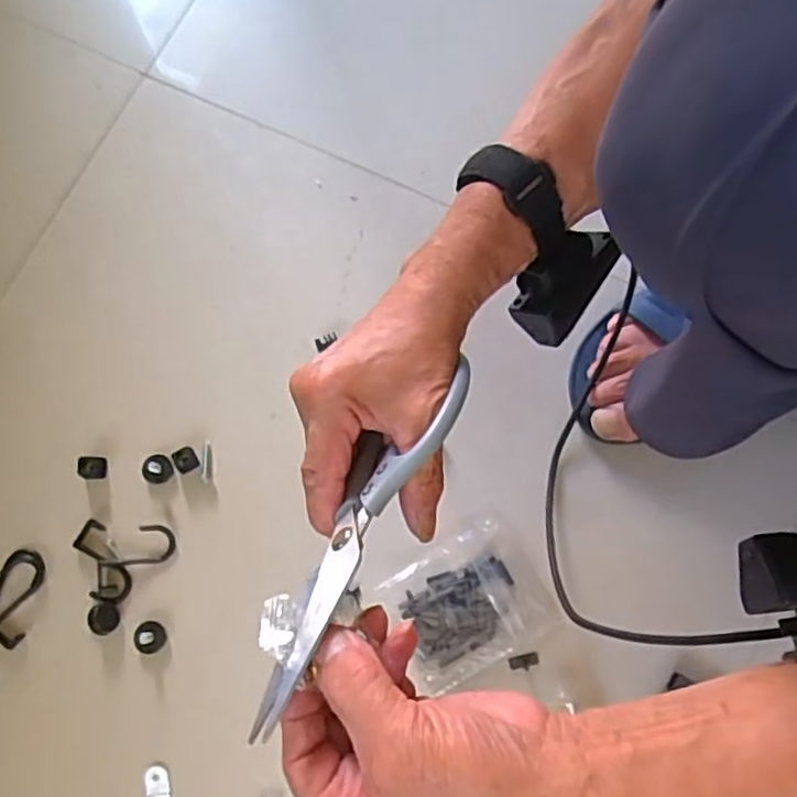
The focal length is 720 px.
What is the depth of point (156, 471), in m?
0.504
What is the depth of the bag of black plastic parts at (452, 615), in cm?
48.9
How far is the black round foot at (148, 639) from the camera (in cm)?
47.9
